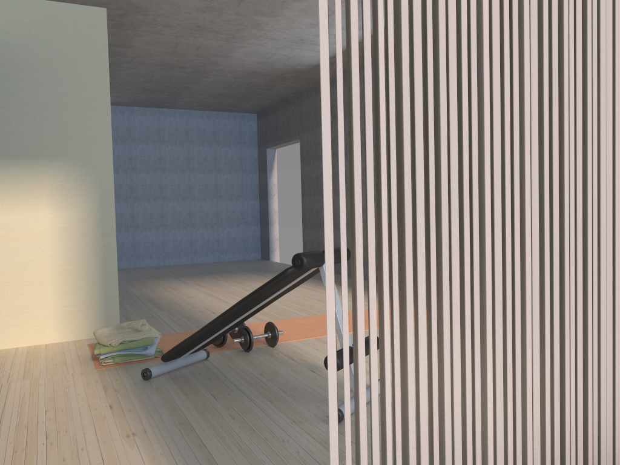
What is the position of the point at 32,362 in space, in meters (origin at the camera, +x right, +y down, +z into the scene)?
(-1.80, 0.84, 3.49)

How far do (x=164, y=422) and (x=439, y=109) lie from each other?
1.97 metres

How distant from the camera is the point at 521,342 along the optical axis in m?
1.24

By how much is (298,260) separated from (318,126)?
575cm

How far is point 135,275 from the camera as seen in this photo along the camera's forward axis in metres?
8.18

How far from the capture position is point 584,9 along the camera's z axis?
4.21ft

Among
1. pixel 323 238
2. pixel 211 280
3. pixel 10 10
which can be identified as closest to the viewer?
pixel 10 10

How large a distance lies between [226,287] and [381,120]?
5807 millimetres

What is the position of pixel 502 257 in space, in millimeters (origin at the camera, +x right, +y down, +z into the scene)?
(431, 55, 1205)

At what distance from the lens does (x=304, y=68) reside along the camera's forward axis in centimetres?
696

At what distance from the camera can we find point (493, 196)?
1.17 metres

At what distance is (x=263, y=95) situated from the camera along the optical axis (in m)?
8.56

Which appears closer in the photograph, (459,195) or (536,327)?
(459,195)

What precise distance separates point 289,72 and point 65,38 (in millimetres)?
3632

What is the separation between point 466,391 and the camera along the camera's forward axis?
1142 millimetres

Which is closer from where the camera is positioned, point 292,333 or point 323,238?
point 292,333

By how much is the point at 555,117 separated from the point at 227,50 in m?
5.41

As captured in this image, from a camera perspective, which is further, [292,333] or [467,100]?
[292,333]

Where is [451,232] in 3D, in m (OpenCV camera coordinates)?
(0.29, 0.00, 1.11)

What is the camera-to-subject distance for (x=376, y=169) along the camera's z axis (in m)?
1.08

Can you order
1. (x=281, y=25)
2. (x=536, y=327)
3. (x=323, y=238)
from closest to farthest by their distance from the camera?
(x=536, y=327) → (x=281, y=25) → (x=323, y=238)

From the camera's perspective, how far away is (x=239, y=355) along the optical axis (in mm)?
3530

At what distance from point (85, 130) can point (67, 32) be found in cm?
72
